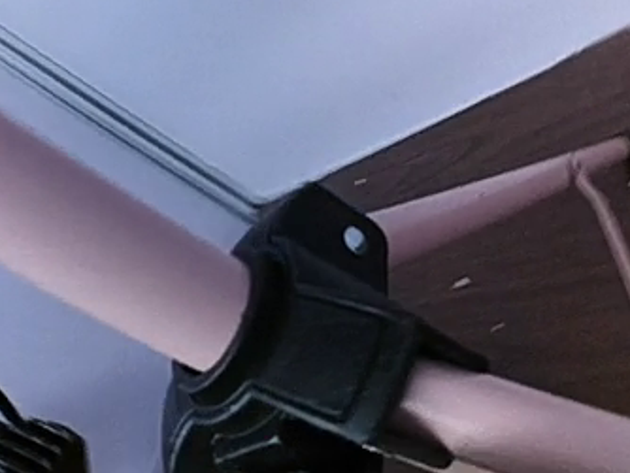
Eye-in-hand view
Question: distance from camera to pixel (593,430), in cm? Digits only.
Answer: 9.1

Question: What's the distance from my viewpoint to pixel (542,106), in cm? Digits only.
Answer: 45.9

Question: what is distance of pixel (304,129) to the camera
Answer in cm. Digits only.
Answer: 65.4

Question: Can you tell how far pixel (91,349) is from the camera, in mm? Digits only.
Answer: 698

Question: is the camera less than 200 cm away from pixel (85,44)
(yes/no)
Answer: Yes

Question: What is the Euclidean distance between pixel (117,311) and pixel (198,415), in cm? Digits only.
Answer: 2.2

